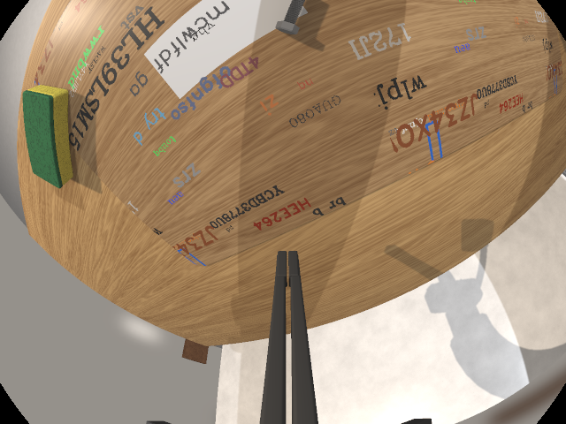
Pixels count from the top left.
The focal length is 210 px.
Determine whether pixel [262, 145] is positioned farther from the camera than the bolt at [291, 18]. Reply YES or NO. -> YES
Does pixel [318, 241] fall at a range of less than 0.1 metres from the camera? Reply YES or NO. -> NO
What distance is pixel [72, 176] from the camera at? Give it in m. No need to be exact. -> The camera is 0.15 metres from pixel [72, 176].
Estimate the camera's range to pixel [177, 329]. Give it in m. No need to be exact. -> The camera is 0.46 metres from pixel [177, 329].
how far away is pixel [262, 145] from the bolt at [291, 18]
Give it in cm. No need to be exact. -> The distance is about 10 centimetres.
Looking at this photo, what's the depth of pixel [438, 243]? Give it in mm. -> Around 234 millimetres.
